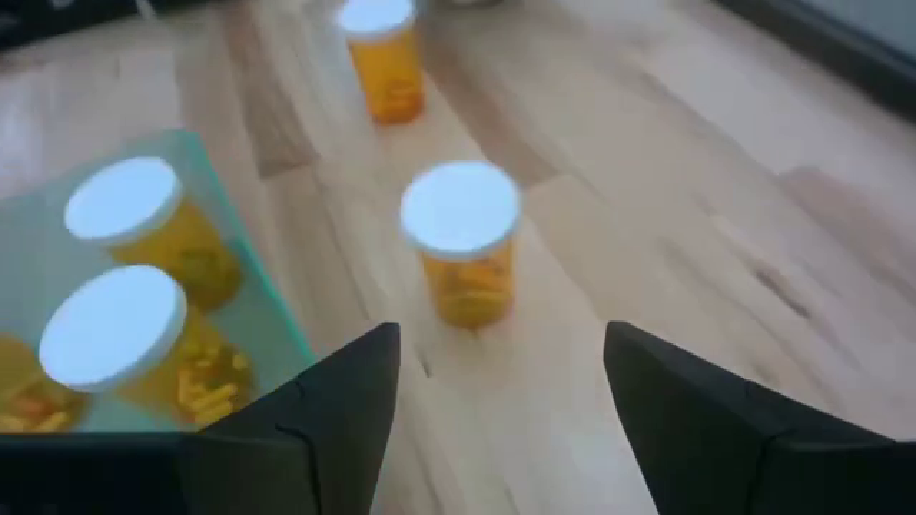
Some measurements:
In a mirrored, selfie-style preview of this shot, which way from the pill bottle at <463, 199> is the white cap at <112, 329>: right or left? right
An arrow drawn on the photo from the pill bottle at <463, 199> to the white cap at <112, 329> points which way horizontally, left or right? left
